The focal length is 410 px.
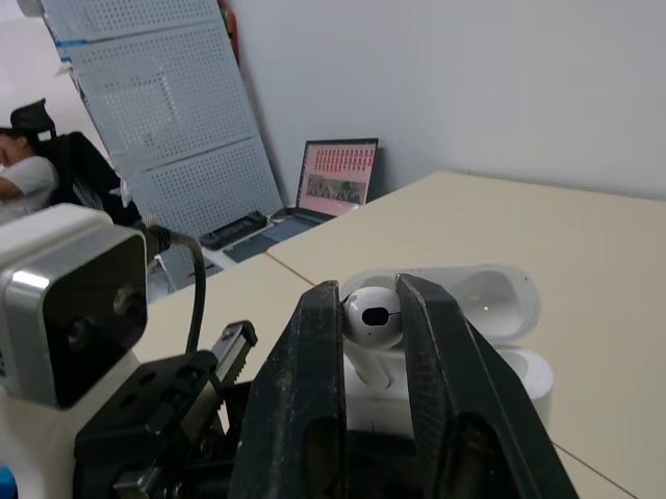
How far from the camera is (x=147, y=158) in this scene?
113.1cm

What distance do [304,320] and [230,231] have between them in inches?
41.64

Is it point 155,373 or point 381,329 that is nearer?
point 381,329

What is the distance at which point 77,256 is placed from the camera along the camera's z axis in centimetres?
10.5

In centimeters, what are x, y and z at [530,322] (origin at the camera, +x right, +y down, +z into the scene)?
(4.8, 1.8, 10.0)

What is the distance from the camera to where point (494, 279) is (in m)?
0.102

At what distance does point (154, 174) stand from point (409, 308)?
3.979 ft

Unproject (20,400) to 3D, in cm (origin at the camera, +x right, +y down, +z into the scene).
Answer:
(-8.1, 3.9, 10.3)

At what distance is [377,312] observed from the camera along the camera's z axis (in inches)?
3.75

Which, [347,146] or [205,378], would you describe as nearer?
[205,378]

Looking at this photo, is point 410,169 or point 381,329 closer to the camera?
point 381,329

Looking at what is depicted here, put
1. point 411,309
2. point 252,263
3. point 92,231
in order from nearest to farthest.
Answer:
point 411,309
point 92,231
point 252,263

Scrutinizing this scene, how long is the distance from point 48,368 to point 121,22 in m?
1.219

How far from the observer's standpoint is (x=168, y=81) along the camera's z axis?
43.63 inches

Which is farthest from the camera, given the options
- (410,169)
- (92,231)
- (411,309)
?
(410,169)

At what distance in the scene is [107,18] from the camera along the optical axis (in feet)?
3.335

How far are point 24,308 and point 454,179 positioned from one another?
2.469 ft

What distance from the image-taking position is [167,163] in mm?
1158

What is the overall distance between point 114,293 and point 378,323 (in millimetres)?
76

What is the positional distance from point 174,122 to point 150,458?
46.74 inches

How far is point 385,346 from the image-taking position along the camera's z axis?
9.6 cm

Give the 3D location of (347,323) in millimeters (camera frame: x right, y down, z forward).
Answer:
(3, 17, 95)

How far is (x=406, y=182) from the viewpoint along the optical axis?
90.5 centimetres
